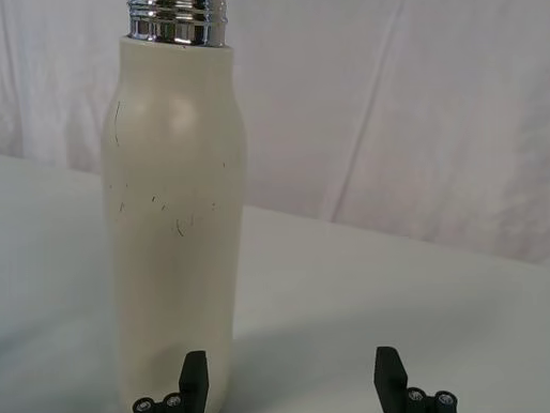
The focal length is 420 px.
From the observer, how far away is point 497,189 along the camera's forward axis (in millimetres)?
515

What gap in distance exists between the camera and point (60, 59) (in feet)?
1.991

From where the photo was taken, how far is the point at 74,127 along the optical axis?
64.0cm

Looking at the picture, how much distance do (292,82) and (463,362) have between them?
0.368 m

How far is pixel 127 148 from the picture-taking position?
17.2 centimetres

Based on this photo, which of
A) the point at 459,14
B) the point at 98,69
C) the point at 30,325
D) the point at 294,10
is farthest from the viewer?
the point at 98,69

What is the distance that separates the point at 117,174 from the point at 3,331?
20.0 cm

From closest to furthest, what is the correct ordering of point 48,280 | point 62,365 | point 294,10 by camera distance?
point 62,365 → point 48,280 → point 294,10

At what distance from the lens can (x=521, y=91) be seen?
1.554 feet

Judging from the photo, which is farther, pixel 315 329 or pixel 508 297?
pixel 508 297

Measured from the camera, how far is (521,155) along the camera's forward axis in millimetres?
496

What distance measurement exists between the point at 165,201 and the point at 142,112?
0.120 ft

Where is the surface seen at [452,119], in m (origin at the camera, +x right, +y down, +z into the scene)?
(0.209, -0.103, 0.500)

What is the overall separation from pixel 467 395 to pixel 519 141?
32.9cm

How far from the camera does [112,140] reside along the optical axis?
176 mm

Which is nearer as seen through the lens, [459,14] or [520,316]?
[520,316]

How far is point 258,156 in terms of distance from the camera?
1.880 ft

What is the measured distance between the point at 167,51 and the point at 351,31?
0.381 metres

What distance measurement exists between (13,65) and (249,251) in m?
0.479

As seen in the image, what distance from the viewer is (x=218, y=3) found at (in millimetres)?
175

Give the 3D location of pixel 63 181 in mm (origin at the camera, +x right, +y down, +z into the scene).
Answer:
(-292, -35, 582)

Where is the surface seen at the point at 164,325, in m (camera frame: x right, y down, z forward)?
(-0.053, 0.057, 0.199)

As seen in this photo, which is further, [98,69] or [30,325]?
[98,69]
